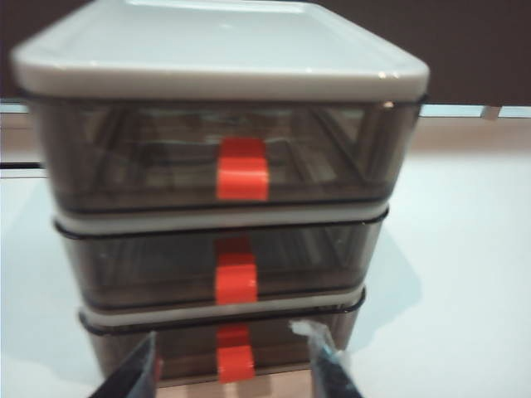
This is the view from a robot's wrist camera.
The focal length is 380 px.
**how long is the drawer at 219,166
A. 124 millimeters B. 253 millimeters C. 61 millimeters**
A

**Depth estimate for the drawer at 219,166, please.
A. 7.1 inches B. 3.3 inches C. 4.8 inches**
C

